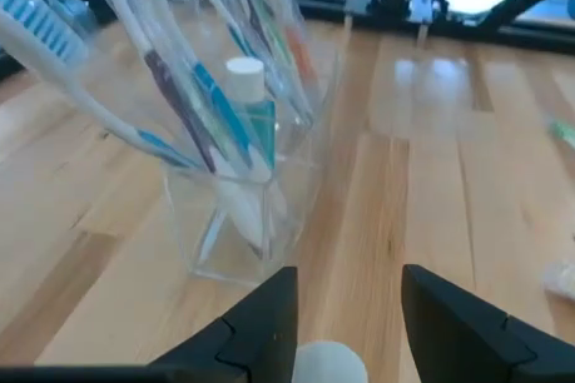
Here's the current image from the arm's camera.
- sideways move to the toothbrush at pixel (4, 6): Left by 9.3 centimeters.
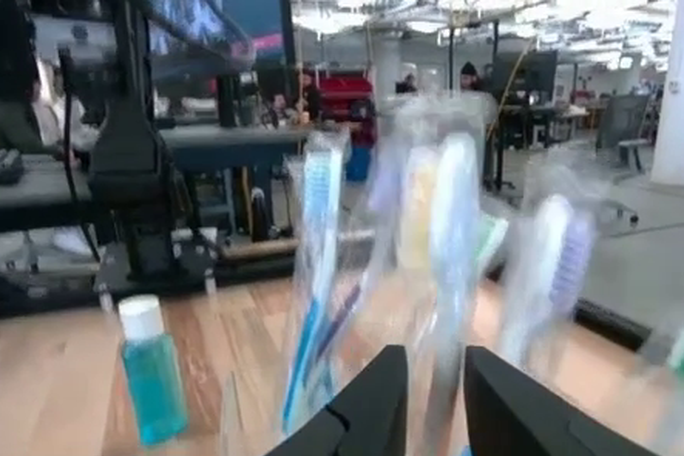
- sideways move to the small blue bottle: Left by 15.5 centimeters.
